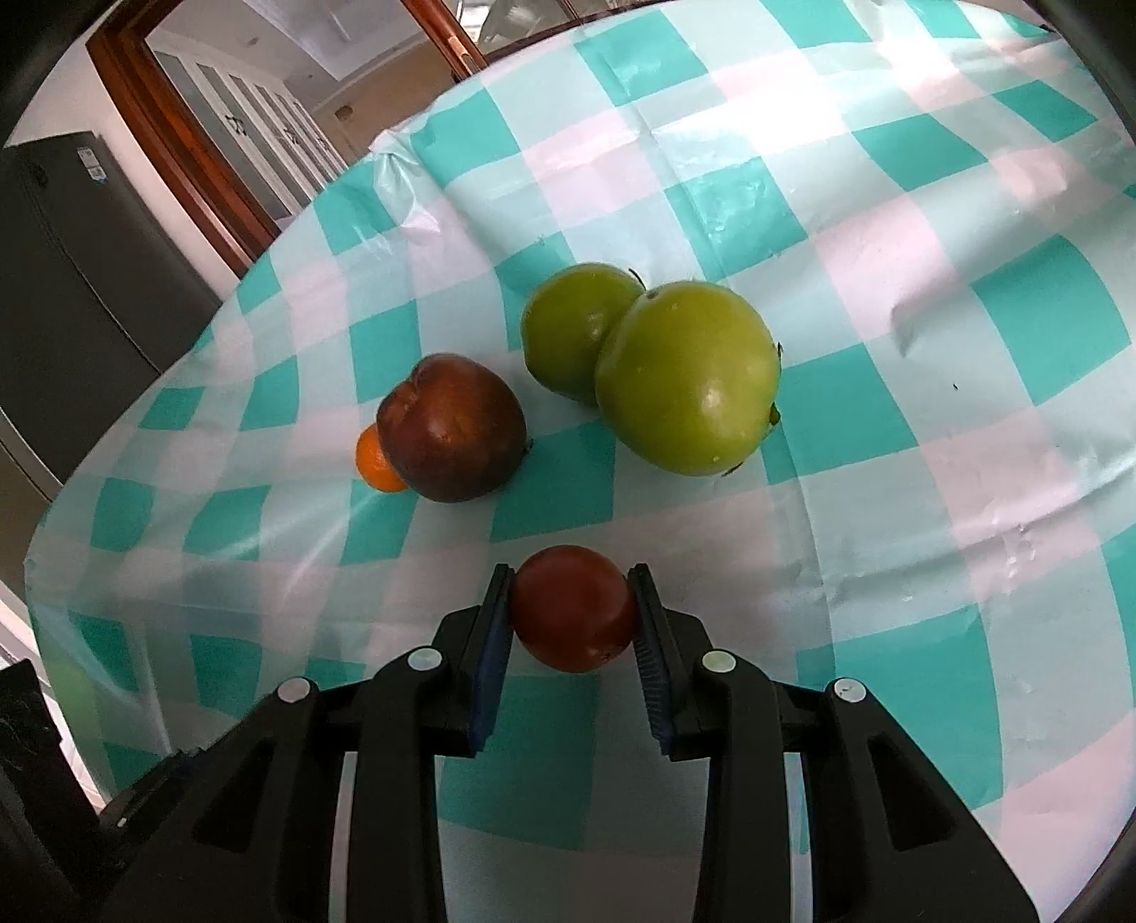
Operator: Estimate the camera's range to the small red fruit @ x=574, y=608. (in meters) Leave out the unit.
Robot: 0.101
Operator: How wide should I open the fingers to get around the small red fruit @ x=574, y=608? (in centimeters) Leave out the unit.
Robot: 3.2
